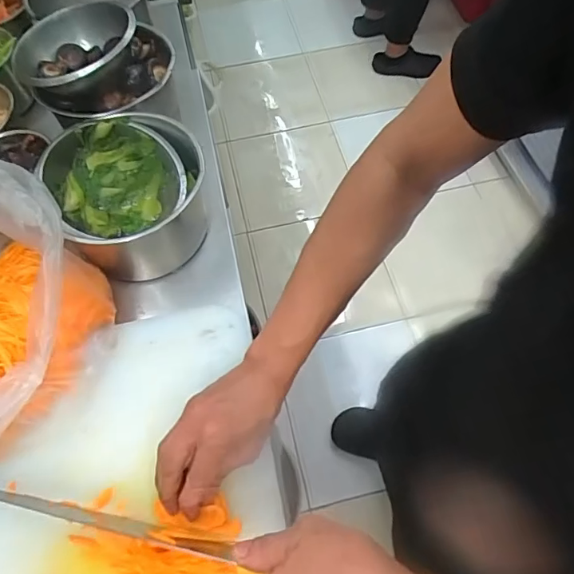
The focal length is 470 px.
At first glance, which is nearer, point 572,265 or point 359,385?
point 572,265

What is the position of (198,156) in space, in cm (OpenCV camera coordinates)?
(-9.8, -14.7, 50.0)

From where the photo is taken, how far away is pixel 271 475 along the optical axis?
0.456 m

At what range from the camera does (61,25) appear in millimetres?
512

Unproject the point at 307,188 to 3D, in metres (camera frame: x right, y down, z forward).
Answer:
(0.067, -0.332, 1.516)

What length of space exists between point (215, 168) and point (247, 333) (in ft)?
0.858

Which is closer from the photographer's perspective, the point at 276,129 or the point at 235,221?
the point at 235,221

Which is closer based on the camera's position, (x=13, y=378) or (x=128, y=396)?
(x=13, y=378)

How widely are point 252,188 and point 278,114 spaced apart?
0.298 meters

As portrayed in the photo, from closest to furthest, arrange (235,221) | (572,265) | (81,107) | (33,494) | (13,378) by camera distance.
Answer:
(572,265)
(13,378)
(33,494)
(81,107)
(235,221)

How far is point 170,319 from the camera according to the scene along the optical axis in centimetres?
51.2

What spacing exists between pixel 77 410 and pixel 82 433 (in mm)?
22

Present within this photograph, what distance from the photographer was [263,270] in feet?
4.758

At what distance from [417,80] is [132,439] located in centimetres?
171.8

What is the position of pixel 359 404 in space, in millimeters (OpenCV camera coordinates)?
(185, 290, 1265)

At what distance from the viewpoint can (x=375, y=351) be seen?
1.284 m

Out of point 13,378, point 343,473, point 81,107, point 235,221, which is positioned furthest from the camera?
point 235,221

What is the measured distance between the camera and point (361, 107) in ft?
5.999

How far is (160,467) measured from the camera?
42.1 cm

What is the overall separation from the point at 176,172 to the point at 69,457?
0.306 m

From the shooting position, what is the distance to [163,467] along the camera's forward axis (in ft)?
1.378

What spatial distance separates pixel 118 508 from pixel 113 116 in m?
0.399

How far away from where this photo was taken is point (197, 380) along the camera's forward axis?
494 millimetres
